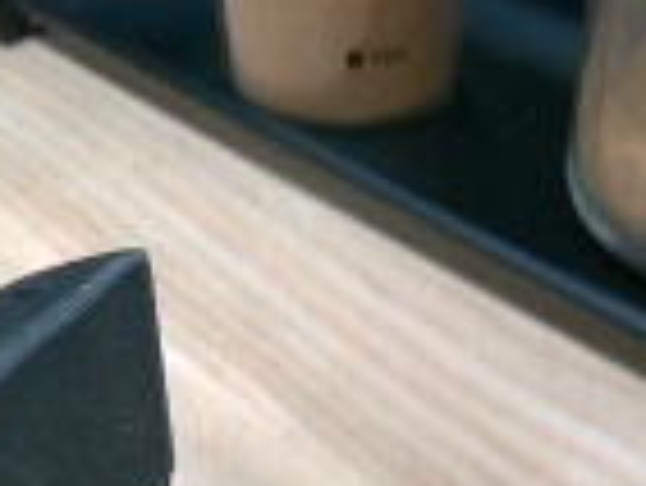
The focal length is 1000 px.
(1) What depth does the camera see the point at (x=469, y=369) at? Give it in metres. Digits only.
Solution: 0.180
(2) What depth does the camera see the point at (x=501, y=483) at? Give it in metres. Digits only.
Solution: 0.160
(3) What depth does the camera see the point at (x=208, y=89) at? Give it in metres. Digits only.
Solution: 0.240
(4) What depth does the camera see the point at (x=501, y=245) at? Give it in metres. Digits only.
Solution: 0.187
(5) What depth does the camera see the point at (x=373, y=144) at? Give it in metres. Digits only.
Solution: 0.221
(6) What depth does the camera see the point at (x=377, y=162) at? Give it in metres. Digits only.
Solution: 0.216
